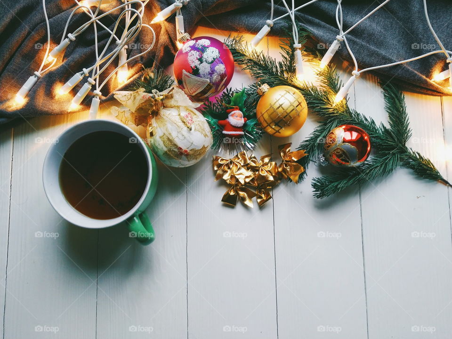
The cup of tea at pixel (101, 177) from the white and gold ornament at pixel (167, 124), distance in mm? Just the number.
72
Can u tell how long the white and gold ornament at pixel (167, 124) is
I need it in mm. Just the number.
87
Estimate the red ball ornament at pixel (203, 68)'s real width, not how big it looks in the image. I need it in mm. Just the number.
55
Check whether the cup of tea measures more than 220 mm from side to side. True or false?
False
